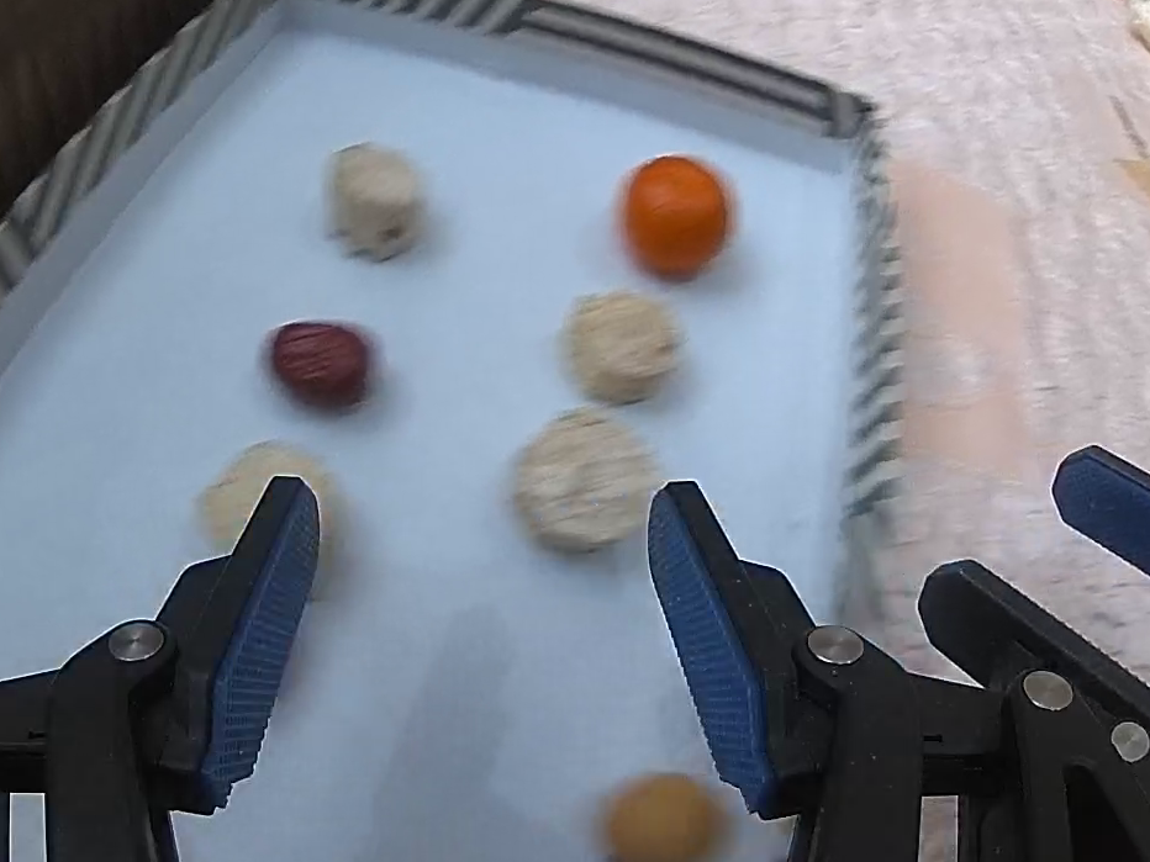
Question: To crop the wrinkled red date out of this picture while leaving the tan round fruit seen at (x=664, y=824) in, which edge, right or left, should the crop come from? Format: JSON
Answer: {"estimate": "left"}

Question: Which is safer from a crop that removes the top part of the photo, the wrinkled red date or the tan round fruit seen at (x=664, y=824)? Format: JSON
Answer: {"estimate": "the tan round fruit"}

Question: Which side of the tan round fruit seen at (x=664, y=824) is the midpoint between the wrinkled red date and the tan round fruit seen at (x=664, y=824), right or left? Format: JSON
Answer: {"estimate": "left"}

Question: Reading the image from its top edge downward, does the tan round fruit seen at (x=664, y=824) come before the wrinkled red date? Format: JSON
Answer: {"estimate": "no"}

Question: If someone denied that the wrinkled red date is nearer the camera than the tan round fruit seen at (x=664, y=824), would they be wrong or right? Format: JSON
Answer: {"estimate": "right"}

Question: If an editor dragged the two together until they overlapped, respecting occlusion by depth, which of the tan round fruit seen at (x=664, y=824) or the wrinkled red date would get covered? Format: JSON
Answer: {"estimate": "the wrinkled red date"}

